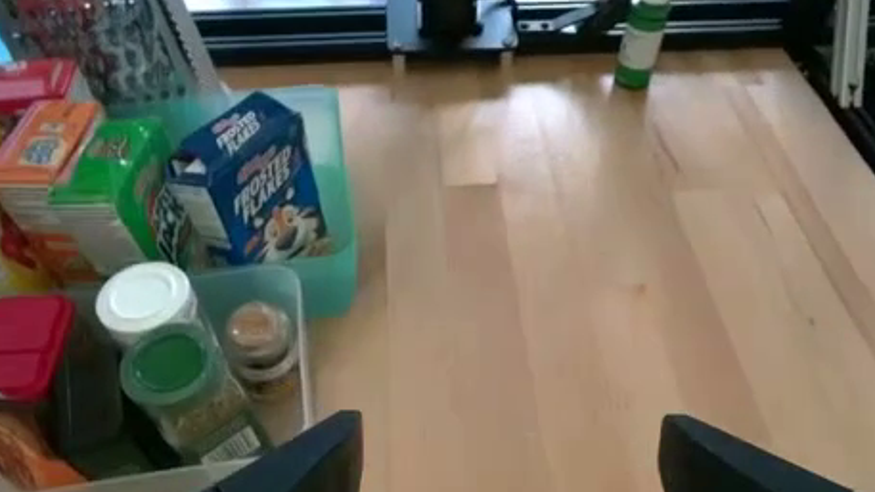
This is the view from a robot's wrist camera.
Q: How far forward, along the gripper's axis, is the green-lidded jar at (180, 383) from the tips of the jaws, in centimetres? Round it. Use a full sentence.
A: Along the tool axis, the green-lidded jar at (180, 383) sits beyond the tool tip by 16 cm.
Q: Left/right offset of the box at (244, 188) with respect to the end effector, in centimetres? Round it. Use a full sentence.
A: Centering the tool tip on the box at (244, 188) calls for a sideways translation of 13 cm left.
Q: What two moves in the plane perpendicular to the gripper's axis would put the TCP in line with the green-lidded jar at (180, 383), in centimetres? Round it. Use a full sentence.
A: To center the green-lidded jar at (180, 383) on the tool axis, the gripper moves 13 cm left and 6 cm down.
